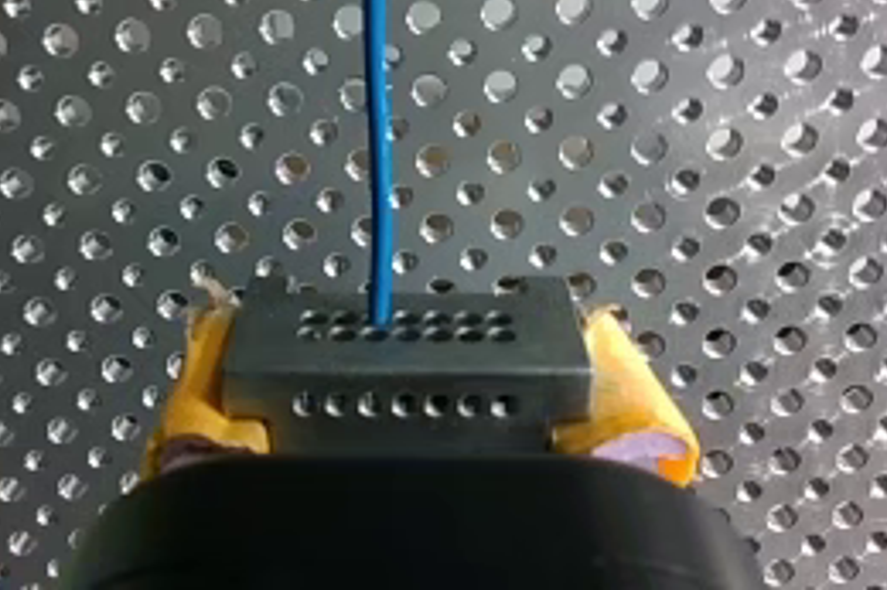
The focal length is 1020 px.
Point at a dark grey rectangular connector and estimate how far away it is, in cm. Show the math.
Location: (458, 380)
Endpoints: (226, 368), (588, 364)
Span in the image = sqrt((588 - 226)^2 + (368 - 364)^2) = 362 px
Actual span ≈ 4.0 cm
Distance = focal length * actual span / span in the image = 1020 * 4.0 / 362 = 11.3 cm
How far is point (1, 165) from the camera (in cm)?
29.4
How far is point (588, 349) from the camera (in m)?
0.116
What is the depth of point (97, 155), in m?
0.293
